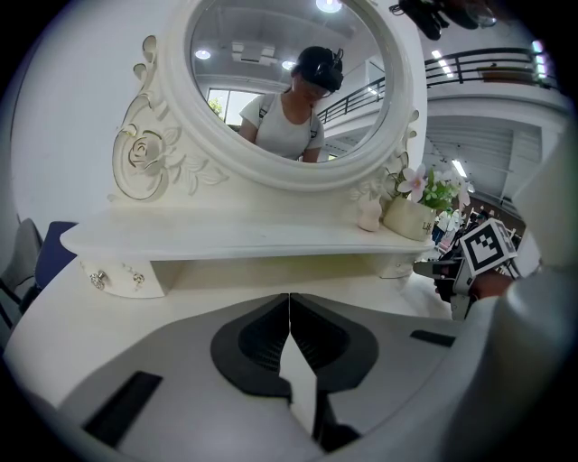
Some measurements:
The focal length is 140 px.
depth reading for the spot at pixel (383, 155) (cm) ... 23.4
the spot at pixel (271, 292) depth (from camera) (cm) ... 19.4
depth at the spot at pixel (204, 246) (cm) ... 12.3
